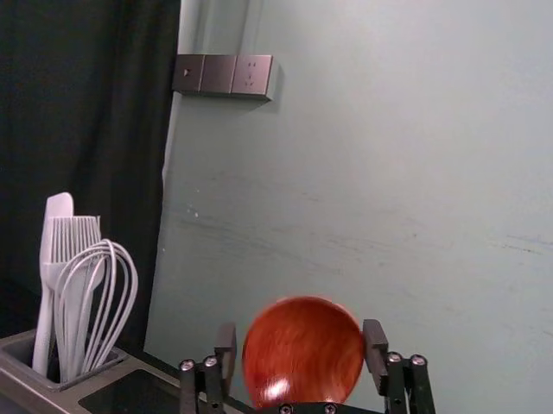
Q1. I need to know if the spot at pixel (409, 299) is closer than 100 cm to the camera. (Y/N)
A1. Y.

